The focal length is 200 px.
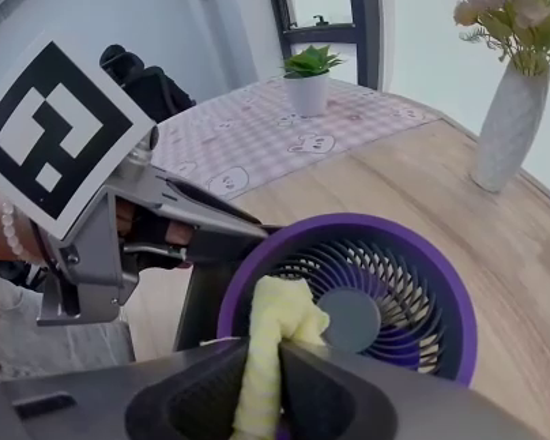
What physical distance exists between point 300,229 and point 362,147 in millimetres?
289

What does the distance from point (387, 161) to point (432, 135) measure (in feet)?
0.508

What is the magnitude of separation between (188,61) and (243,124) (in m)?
2.179

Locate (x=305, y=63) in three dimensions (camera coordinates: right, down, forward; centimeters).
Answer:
(6.6, -33.2, 38.1)

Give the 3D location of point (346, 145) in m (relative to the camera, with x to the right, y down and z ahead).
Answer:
(0.134, -0.142, 0.369)

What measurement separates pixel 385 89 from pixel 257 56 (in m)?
1.103

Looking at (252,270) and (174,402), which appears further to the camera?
(252,270)

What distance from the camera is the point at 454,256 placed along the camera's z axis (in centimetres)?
18.9

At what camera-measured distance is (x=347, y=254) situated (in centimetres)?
14.7

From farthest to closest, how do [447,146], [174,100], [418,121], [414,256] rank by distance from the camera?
[174,100] > [418,121] > [447,146] > [414,256]

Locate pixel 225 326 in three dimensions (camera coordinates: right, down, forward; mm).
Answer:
(-31, 66, 115)

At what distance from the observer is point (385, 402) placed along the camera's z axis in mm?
41

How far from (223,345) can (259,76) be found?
6.497 feet

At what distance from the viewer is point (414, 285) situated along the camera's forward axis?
121mm

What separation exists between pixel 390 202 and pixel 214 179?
0.988 ft

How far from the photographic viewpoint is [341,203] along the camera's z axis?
0.898ft

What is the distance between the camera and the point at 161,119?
3.918 ft

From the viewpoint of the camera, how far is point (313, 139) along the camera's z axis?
402 mm

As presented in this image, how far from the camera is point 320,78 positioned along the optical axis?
15.93 inches

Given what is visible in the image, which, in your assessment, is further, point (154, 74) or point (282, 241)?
point (154, 74)

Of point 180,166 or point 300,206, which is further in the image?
point 180,166

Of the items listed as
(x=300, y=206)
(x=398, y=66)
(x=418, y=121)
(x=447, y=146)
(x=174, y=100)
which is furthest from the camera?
(x=174, y=100)

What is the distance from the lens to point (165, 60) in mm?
1772
